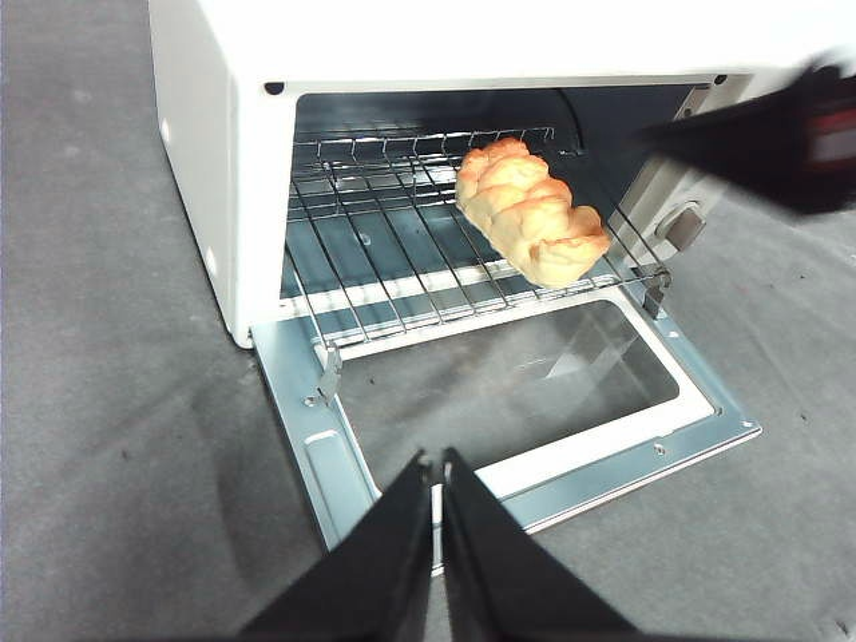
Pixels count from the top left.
[request] What direction, left or right, puts the gripper in line with the bread?
[reply] Right.
[request] In this picture, how far from the camera is the bread?
[reply] About 35.6 centimeters.
